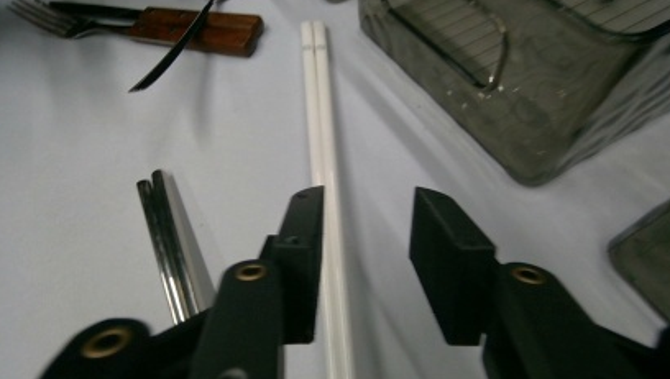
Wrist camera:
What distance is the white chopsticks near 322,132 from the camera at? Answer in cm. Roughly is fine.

18

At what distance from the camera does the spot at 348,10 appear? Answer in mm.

240

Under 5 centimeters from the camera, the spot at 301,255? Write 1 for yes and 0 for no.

0

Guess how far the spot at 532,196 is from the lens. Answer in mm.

152

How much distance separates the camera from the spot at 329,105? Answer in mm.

190

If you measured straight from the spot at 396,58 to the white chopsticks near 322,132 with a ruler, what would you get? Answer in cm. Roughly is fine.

6

